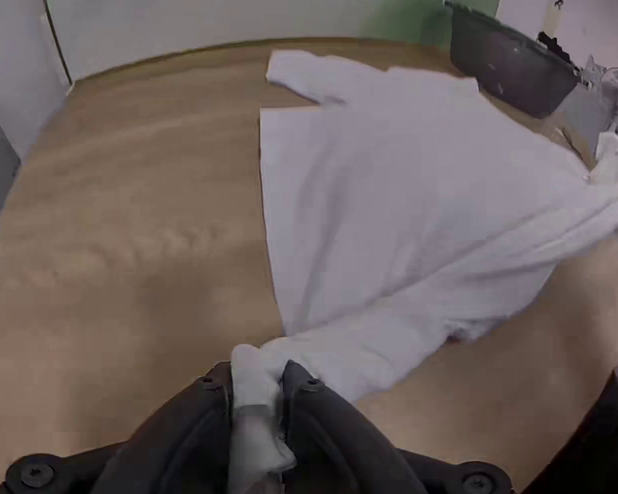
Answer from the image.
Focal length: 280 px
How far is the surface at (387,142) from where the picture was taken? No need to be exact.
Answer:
27cm
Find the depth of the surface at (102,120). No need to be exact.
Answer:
27cm
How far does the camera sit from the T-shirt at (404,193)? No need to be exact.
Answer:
24cm
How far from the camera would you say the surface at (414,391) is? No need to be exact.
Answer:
16cm
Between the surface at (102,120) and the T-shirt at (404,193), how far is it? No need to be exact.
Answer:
36cm
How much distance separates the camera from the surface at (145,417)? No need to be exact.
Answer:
12cm
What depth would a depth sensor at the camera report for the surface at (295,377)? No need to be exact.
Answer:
10cm
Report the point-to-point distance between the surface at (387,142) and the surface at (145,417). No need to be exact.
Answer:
31cm
